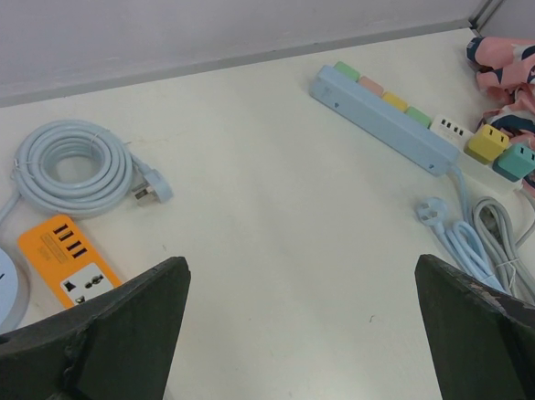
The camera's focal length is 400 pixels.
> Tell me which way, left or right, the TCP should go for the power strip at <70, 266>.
left
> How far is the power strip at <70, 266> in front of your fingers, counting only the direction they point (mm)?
113 mm
